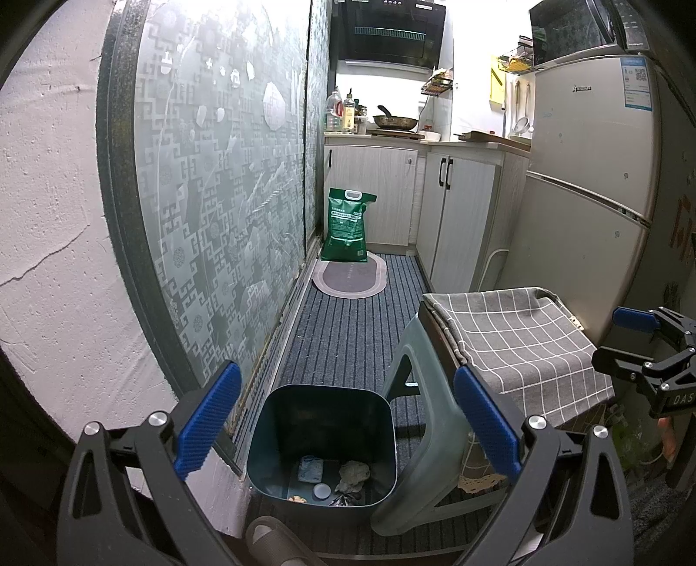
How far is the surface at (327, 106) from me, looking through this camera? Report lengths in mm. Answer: 1300
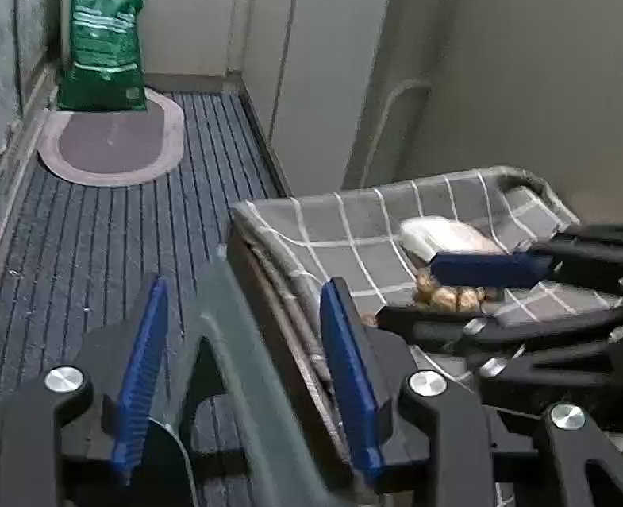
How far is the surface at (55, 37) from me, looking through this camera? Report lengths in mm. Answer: 1279
